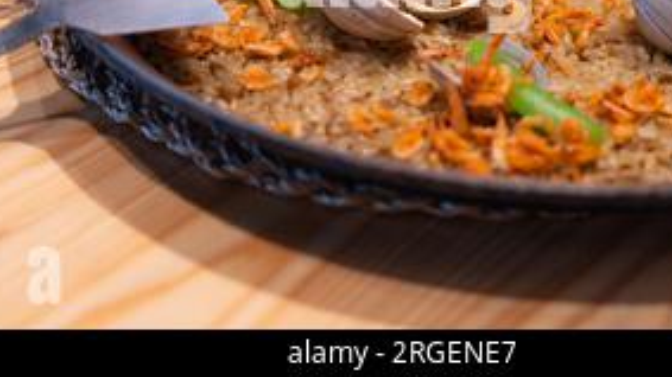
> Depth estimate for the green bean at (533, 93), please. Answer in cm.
56.6
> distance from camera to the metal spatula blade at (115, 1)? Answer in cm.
56.0
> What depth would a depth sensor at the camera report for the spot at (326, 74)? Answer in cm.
59.6
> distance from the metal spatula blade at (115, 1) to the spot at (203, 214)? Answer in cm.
7.9
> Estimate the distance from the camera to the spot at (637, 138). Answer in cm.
56.6
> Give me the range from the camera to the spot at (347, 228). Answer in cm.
55.2
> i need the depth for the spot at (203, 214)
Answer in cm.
55.5
